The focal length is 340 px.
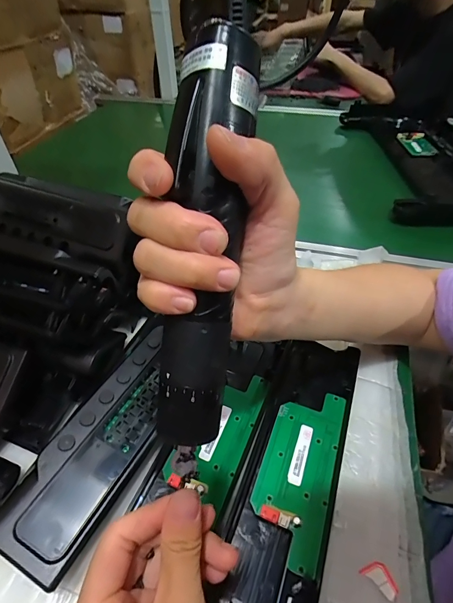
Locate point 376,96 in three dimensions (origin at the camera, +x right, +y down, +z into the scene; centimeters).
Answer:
(43.7, -59.9, 98.6)

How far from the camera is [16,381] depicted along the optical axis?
27.8cm

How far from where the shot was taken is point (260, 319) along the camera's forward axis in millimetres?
190

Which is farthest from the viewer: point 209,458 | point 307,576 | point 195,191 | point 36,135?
point 36,135

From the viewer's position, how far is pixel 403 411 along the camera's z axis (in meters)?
0.315

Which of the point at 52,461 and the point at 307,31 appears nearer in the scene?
the point at 52,461

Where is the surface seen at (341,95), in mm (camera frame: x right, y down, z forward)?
(333, -598, 982)

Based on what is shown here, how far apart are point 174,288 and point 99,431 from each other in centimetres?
17.6

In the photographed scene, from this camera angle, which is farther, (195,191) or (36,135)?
(36,135)

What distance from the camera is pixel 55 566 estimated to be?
0.209m

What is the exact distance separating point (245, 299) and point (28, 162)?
147.5 centimetres

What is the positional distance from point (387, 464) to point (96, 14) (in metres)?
2.202

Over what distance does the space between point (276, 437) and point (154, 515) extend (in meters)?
0.134

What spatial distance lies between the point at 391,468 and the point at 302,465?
77mm

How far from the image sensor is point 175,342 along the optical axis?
0.543 feet

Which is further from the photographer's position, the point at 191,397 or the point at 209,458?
the point at 209,458

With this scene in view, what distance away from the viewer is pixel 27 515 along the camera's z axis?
222 millimetres

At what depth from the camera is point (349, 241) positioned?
59.4 centimetres

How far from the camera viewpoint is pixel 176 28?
0.916 metres

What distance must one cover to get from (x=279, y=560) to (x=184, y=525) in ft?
0.349

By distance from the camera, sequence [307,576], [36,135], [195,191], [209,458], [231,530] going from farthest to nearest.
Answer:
[36,135] > [209,458] > [231,530] > [307,576] > [195,191]

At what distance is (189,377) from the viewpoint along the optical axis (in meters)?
0.162

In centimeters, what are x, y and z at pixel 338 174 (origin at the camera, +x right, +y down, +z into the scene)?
(23.4, -26.5, 70.4)
